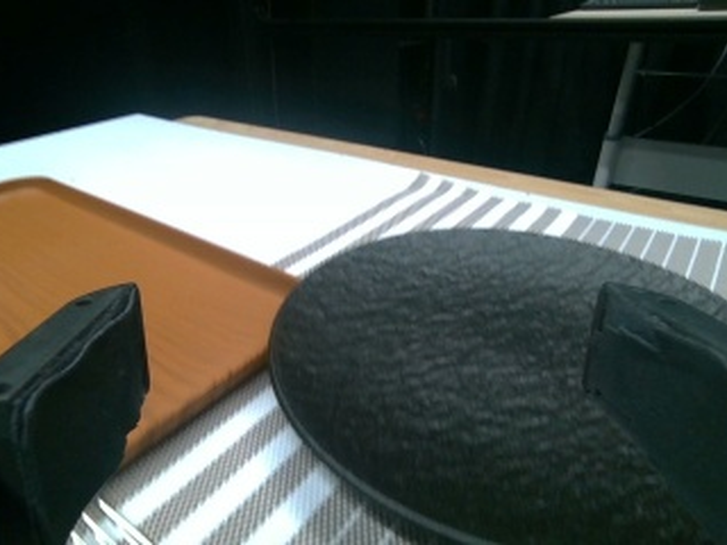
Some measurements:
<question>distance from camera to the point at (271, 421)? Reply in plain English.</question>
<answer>Estimated at 20.4 centimeters.</answer>
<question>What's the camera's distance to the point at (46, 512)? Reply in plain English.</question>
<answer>About 5.9 centimeters from the camera.</answer>
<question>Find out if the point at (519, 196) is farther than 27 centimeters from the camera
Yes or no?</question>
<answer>yes</answer>
